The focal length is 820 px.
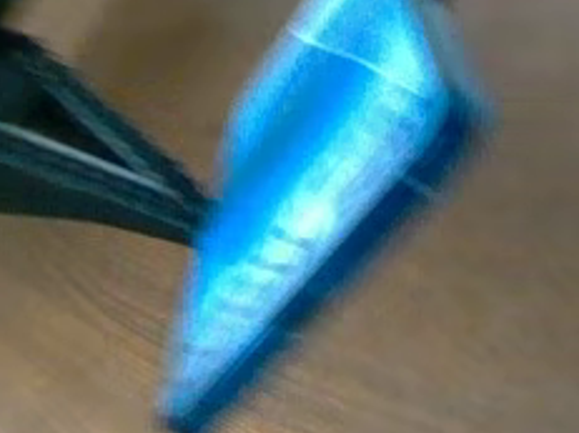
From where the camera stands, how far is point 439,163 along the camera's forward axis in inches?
4.72

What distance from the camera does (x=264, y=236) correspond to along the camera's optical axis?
15.4 centimetres

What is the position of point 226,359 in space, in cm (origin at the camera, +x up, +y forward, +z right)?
(-2.3, 13.3, -1.1)

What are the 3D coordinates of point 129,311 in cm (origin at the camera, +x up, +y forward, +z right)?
(-6.3, 53.2, -10.7)

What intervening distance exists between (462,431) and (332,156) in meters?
0.222

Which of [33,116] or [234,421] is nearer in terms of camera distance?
[33,116]

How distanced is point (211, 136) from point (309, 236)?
47.1cm

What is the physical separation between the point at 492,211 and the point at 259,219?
0.252 m

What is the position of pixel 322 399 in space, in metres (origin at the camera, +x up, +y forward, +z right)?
(-0.086, 0.390, 0.014)

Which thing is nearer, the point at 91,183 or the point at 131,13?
the point at 91,183

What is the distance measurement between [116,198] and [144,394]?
0.308 m

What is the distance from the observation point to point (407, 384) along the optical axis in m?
0.367

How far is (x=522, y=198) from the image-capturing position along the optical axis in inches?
15.33

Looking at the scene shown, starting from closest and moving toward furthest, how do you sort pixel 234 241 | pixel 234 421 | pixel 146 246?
pixel 234 241
pixel 234 421
pixel 146 246

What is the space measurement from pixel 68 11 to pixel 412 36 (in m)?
0.800

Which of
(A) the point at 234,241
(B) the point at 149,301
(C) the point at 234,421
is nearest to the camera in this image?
(A) the point at 234,241

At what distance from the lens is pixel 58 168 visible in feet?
0.588

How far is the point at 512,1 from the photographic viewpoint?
1.571ft

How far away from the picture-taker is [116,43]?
0.842 metres

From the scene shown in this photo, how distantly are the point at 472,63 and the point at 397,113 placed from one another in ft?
1.166

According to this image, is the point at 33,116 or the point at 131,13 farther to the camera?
the point at 131,13

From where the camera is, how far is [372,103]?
142mm

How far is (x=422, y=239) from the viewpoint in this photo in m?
0.413
